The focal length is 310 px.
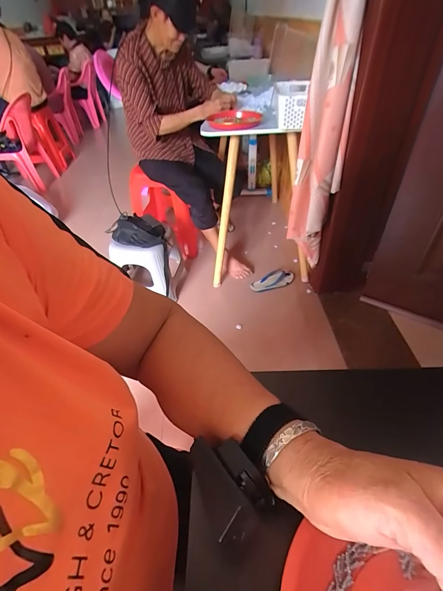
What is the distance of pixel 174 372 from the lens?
0.277m

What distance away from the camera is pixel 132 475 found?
234 millimetres

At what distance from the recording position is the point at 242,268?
1662 millimetres

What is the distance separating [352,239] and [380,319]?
1.272ft

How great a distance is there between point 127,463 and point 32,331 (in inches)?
4.77

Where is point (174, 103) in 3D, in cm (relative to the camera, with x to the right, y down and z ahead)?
(-21.6, -87.9, 140.4)

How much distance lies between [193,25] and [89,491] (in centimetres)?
145.1

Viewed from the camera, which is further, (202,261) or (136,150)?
(202,261)

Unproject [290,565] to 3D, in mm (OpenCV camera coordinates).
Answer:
(47, 184, 209)

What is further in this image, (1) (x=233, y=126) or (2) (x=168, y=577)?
(1) (x=233, y=126)

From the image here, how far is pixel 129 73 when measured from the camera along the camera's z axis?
117.7cm

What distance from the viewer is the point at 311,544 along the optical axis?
218mm

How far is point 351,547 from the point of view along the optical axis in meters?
0.227

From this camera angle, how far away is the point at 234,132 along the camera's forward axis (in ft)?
3.799

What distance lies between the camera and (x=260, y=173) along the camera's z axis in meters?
2.599

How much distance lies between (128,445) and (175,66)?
5.062 feet

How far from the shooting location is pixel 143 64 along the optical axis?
1193mm

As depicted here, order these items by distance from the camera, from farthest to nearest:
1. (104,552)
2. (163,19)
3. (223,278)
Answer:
(223,278) > (163,19) > (104,552)

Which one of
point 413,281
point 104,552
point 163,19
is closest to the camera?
point 104,552

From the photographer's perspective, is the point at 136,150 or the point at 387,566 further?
the point at 136,150

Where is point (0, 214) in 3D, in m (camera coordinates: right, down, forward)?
(-0.136, -0.050, 0.189)

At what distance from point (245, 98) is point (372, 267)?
999mm

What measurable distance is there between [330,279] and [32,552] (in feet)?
5.071
